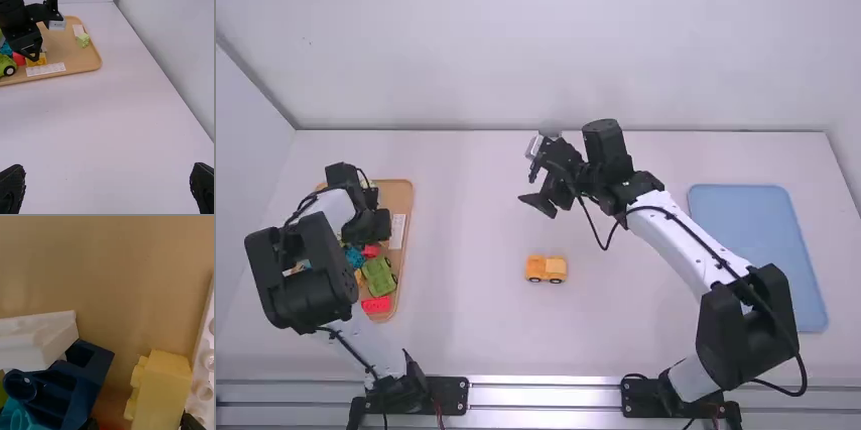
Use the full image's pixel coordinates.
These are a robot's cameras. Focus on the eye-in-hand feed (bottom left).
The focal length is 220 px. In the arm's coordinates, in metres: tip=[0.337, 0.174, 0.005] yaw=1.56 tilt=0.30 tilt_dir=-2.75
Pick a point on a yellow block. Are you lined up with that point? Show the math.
Yellow block: pixel (163, 399)
Where the gripper would land: (139, 426)
Gap right in the picture ≈ 0.010 m
Gap up in the picture ≈ 0.014 m
Picture right, in the arm's axes = (cos(yaw), sin(yaw)) = (cos(1.56), sin(1.56)) = (0.011, 1.000)
Picture up, in the arm's axes = (-sin(yaw), cos(yaw)) = (-1.000, 0.011)
Move = gap right · picture right + gap up · picture up = 0.010 · (0.011, 1.000) + 0.014 · (-1.000, 0.011) = (-0.014, 0.010) m
New position = tip + move = (0.337, 0.174) + (-0.014, 0.010) = (0.323, 0.184) m
Distance to move = √((-0.014)² + 0.010²) = 0.017 m
Lined up (within 0.02 m)? 0.017 < 0.02, so yes
